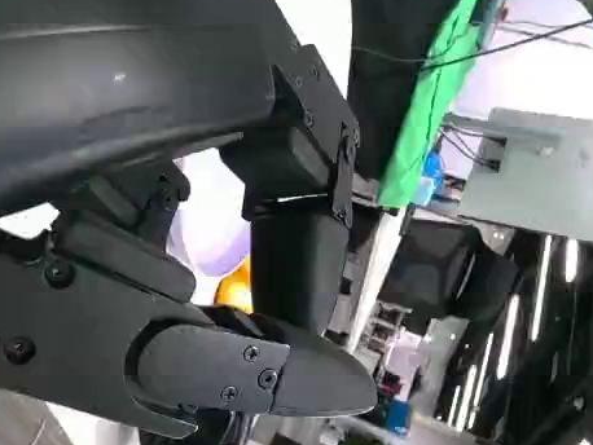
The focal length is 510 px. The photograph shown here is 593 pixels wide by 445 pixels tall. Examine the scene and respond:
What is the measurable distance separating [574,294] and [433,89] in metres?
4.796

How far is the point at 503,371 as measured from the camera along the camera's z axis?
5.341 m

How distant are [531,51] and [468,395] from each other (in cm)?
431.3

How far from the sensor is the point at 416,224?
2.172 meters

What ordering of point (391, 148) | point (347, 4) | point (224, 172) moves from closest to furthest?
point (224, 172)
point (347, 4)
point (391, 148)

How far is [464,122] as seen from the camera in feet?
5.117

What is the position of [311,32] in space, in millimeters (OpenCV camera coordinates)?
(15, -193, 530)

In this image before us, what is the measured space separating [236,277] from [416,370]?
216.21 inches

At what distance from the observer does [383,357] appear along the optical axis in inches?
215.14

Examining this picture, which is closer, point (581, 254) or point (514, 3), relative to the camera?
point (514, 3)

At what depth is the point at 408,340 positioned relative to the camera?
226.30 inches

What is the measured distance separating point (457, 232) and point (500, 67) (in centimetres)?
70.1

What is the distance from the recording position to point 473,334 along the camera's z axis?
5.672 m

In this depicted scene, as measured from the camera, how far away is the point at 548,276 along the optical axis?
5321 mm

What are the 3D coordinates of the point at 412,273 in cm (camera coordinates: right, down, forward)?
(51.6, 23.1, 229.0)

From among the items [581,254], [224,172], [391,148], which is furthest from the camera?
[581,254]

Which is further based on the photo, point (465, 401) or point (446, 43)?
point (465, 401)

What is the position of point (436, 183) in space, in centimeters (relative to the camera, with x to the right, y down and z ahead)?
(39.8, -11.1, 147.3)

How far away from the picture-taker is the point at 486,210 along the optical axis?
4.624ft

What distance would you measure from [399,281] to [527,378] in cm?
361.1

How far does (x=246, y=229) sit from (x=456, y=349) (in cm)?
569.9

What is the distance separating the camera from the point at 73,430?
0.324 metres

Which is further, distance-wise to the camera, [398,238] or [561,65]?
[561,65]
